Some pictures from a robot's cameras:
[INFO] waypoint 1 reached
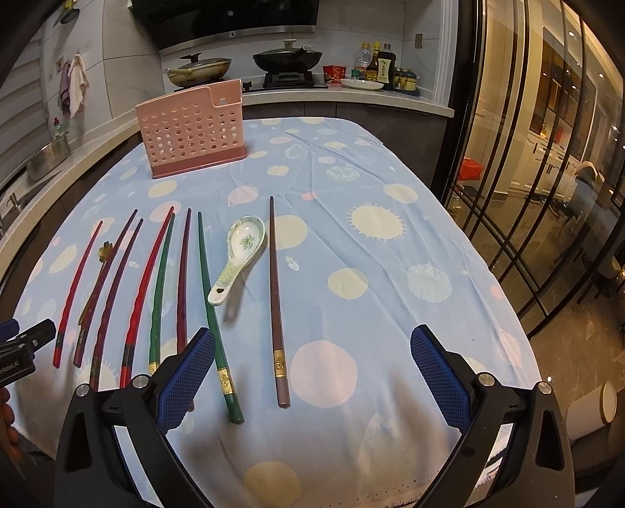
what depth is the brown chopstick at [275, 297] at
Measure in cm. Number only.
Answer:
19.0
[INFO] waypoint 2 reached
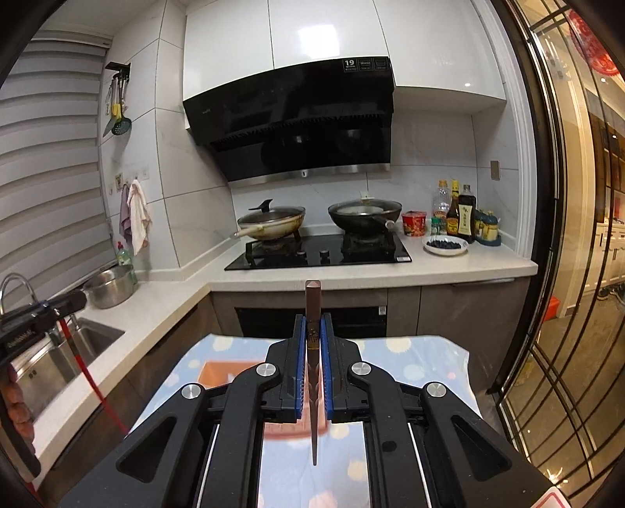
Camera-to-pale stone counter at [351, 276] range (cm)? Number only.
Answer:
79.9
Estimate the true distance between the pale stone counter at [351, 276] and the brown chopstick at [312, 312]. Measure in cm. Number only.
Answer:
70.0
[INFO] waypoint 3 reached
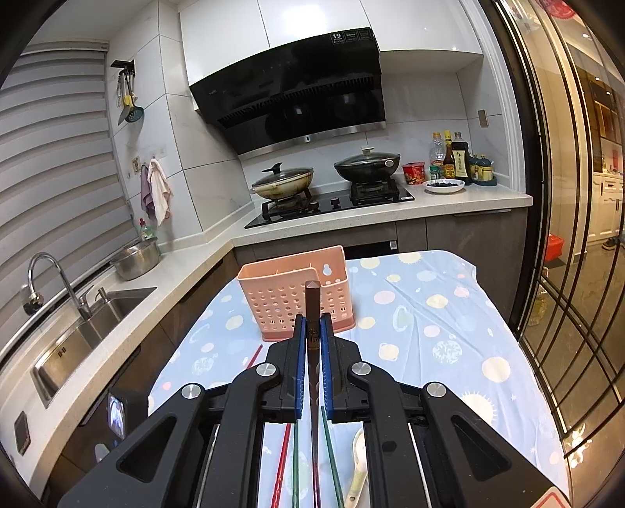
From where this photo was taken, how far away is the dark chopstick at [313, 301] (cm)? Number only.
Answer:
10.8
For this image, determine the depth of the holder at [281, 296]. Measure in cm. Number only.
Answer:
39.7
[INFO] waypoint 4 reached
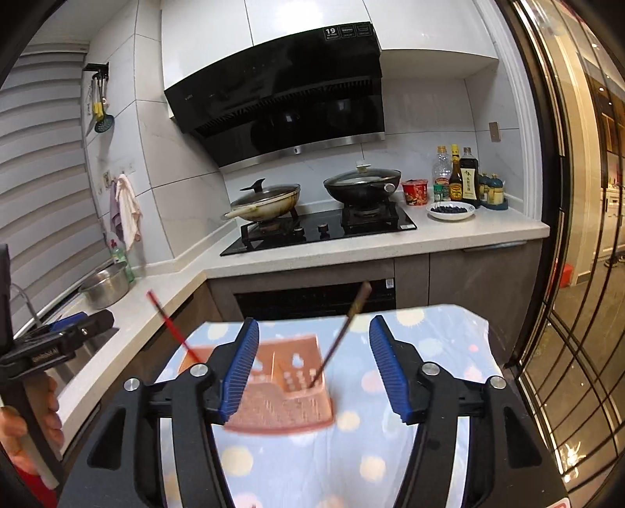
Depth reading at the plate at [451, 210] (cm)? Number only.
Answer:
81.1
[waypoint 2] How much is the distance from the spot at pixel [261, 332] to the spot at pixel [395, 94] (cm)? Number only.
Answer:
114.6
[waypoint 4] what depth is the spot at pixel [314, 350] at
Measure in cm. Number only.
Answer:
28.2
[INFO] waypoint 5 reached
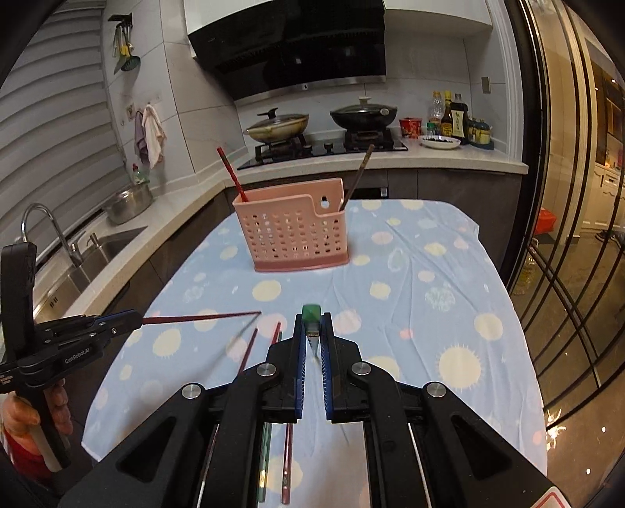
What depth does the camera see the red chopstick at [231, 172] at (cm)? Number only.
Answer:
40.9
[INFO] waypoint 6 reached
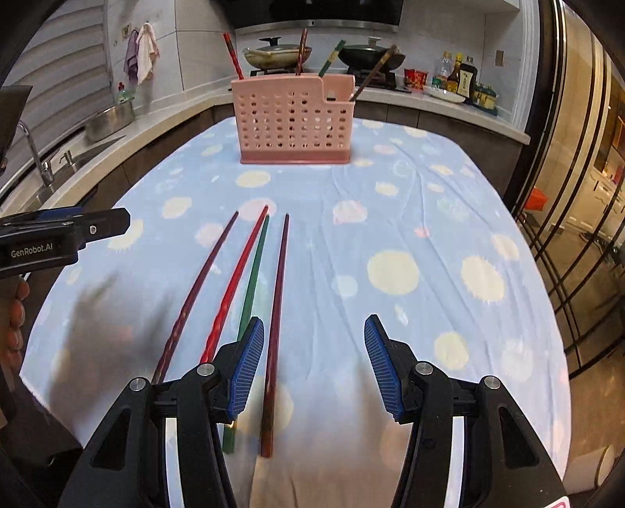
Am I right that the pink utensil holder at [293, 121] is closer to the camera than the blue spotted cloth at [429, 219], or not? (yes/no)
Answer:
No.
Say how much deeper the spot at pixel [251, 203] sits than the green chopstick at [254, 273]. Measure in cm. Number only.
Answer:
7.3
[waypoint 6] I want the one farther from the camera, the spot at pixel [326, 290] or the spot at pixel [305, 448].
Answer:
spot at pixel [326, 290]
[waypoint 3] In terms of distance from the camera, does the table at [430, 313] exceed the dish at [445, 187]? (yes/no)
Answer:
No.
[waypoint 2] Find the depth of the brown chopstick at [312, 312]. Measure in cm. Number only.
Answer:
11.0
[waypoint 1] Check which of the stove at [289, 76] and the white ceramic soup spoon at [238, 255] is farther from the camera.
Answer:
stove
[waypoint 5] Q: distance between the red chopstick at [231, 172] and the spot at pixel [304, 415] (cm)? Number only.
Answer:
40.8
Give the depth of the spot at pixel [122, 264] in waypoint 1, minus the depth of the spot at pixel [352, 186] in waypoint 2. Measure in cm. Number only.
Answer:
-103.0
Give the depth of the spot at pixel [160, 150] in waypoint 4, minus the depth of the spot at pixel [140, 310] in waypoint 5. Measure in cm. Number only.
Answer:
23.8
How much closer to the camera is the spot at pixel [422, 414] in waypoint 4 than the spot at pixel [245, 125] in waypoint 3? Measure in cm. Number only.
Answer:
109.4
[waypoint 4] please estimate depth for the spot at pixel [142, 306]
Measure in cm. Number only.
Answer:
64.3
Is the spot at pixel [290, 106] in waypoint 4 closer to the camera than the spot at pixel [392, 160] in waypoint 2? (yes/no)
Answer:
Yes.
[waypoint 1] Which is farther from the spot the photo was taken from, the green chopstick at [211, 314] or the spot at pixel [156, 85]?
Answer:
spot at pixel [156, 85]
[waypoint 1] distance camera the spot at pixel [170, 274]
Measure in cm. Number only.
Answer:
20.5
